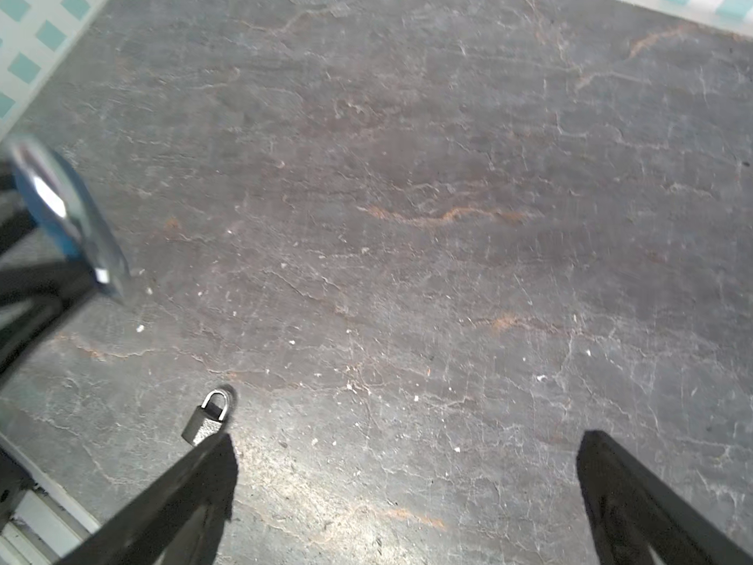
The lateral shift required before the jaws line up with the black padlock @ (x=206, y=422) is 18.8 cm to the left.
The black padlock @ (x=206, y=422) lies ahead of the gripper tips, along the gripper axis, by 17.9 cm.
